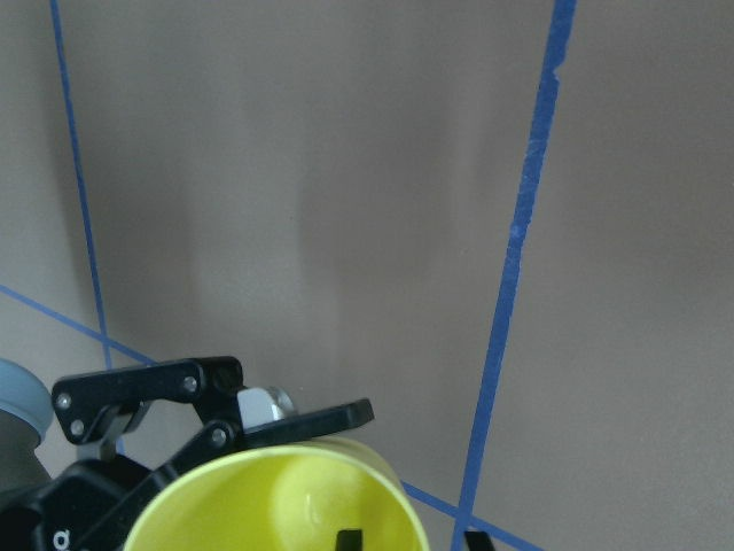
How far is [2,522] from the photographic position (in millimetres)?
182

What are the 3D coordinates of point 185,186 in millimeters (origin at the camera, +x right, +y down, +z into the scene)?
(-138, -66, 400)

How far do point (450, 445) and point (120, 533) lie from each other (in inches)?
9.17

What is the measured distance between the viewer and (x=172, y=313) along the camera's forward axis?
46.1 cm

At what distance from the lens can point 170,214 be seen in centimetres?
41.9

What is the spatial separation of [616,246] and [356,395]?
0.675 feet

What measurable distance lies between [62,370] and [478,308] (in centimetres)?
51.3

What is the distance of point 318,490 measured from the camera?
0.681 feet

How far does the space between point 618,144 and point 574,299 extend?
81 millimetres

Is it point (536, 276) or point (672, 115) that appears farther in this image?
point (536, 276)

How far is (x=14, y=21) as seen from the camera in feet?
1.438

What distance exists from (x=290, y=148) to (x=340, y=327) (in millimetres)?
125

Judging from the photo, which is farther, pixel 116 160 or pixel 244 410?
pixel 116 160

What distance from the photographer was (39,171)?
0.492 meters

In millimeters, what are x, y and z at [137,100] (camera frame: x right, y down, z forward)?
(-172, -130, 396)

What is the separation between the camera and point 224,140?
14.37 inches

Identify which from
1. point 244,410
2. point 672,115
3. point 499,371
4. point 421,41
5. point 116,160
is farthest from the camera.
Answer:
point 116,160

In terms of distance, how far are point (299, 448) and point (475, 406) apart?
0.646ft

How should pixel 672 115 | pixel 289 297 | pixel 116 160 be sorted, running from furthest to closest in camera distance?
1. pixel 116 160
2. pixel 289 297
3. pixel 672 115

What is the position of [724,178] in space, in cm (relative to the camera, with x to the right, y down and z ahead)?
(15.5, -4.1, 22.9)

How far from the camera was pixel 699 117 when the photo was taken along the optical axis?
0.743 feet

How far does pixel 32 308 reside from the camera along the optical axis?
590 millimetres

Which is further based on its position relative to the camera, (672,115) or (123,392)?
(672,115)
